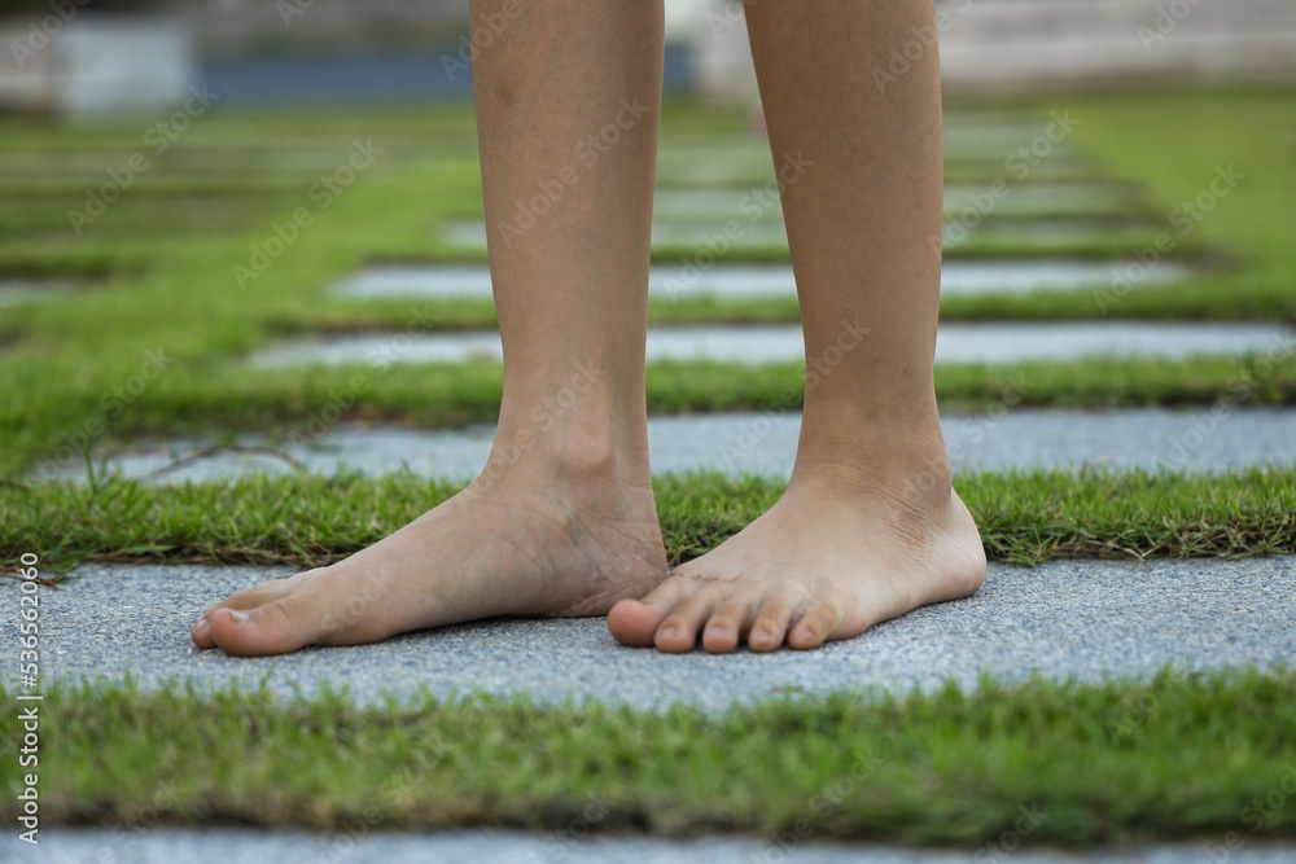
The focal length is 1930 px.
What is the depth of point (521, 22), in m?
0.851
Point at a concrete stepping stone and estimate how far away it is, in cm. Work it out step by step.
Pixel: (748, 279)
Edge pixels: (333, 292), (1189, 272)
Size in pixels = √((1189 - 333)² + (292 - 272)²) = 856 px
Actual size ≈ 88.0 cm
Distance = focal length × actual size / size in pixels = 1930 × 88.0 / 856 = 198.4 cm
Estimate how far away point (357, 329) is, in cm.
164.9
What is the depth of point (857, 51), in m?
0.825
